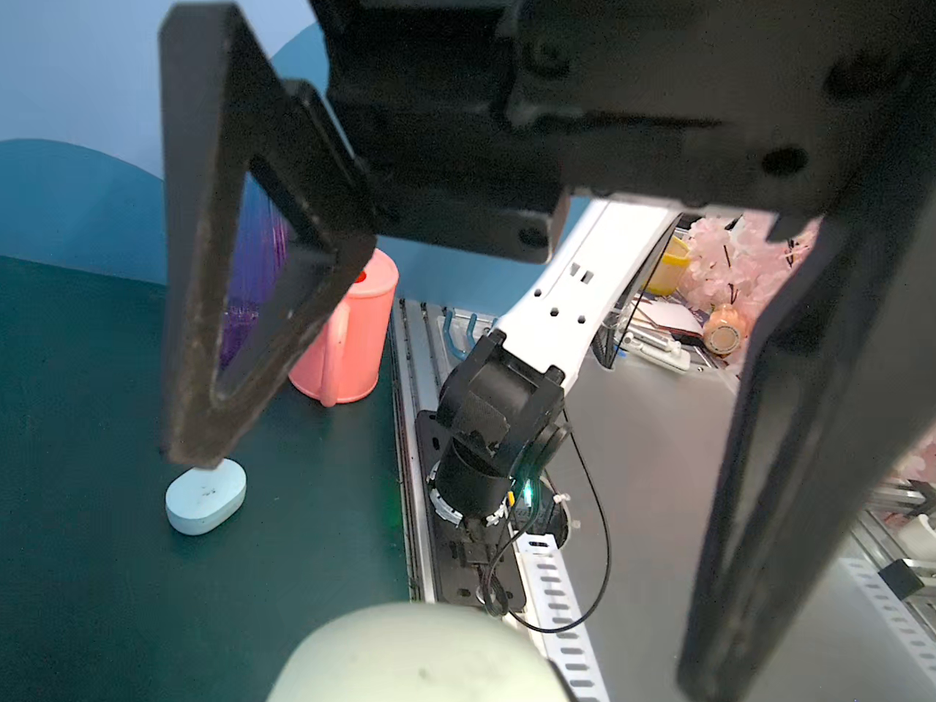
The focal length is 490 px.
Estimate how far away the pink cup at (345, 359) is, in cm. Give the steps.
Real span ≈ 12.4 cm
Edges: (318, 400), (394, 289)
Apparent span = √((394 - 318)² + (400 - 289)²) = 135 px
Distance from the camera = focal length × real span / apparent span = 490 × 12.4 / 135 = 45.0 cm
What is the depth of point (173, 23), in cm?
8.0
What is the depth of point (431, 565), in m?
0.388
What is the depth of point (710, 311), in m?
0.844
